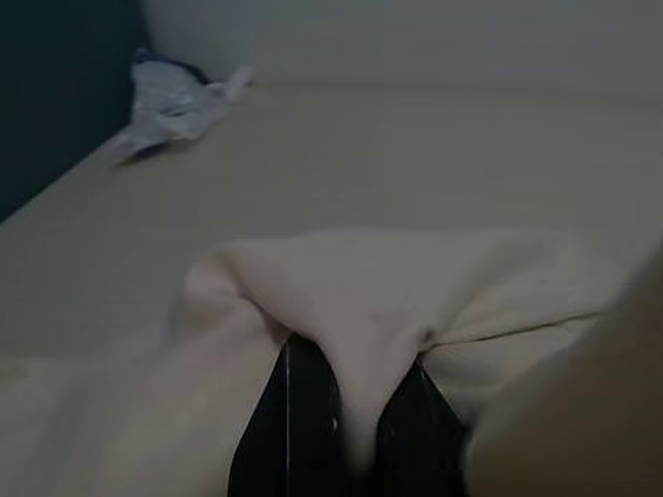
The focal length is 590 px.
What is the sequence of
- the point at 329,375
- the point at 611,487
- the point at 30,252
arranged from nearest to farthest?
the point at 611,487, the point at 329,375, the point at 30,252

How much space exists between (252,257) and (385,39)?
0.872 m

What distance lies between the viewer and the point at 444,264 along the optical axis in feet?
0.381

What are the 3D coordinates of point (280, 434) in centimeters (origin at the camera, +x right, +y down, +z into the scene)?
(-0.7, 2.4, 7.5)

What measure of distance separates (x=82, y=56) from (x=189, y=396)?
3.113 feet

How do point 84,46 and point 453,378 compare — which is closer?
point 453,378

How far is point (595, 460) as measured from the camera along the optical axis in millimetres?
63

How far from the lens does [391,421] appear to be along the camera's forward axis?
7.7 cm

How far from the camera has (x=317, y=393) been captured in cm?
8.1

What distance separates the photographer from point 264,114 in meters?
0.952

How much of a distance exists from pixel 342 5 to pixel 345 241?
866 millimetres

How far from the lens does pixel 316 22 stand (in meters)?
0.938

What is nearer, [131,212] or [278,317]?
[278,317]

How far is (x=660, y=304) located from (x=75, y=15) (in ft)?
3.263

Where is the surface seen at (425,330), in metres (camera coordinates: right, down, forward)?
(0.015, 0.014, 0.098)

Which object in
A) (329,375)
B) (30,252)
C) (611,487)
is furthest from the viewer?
(30,252)

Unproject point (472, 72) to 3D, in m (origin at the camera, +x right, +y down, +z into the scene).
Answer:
(0.212, -0.266, 0.911)

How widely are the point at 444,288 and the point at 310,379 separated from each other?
36mm

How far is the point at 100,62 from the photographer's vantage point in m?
0.942

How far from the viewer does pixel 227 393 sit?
98 mm

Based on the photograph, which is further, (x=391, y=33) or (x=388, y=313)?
(x=391, y=33)

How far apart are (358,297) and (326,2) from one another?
0.902 m

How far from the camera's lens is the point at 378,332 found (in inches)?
3.55
